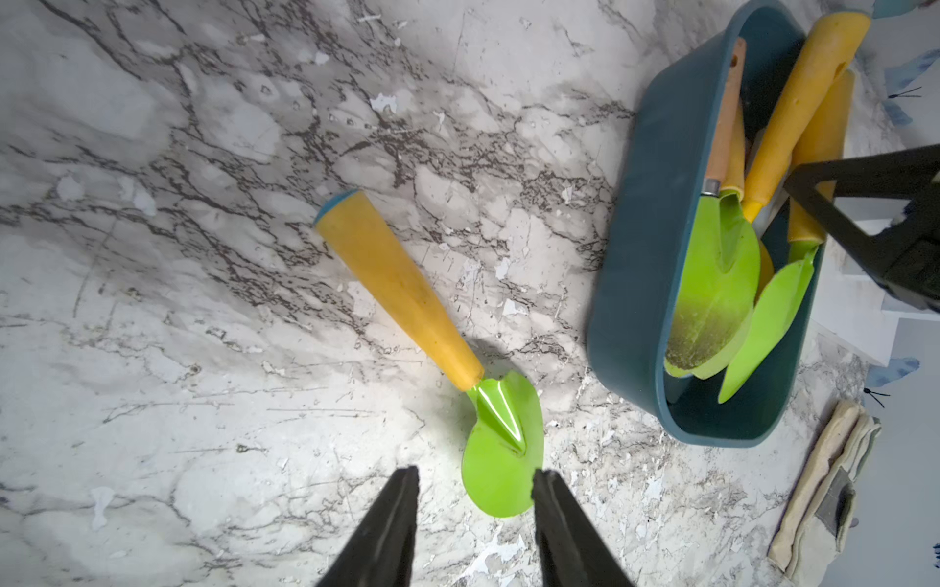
Operator: Placing a thin print of this photo face down on a lightbox and looking down through the paper, which side would the storage box near (635, 255) appear on: right or left?
Robot: left
Operator: To keep a napkin apart from the storage box near (635, 255), which side of the photo, right or left, should it be placed on?
Robot: left
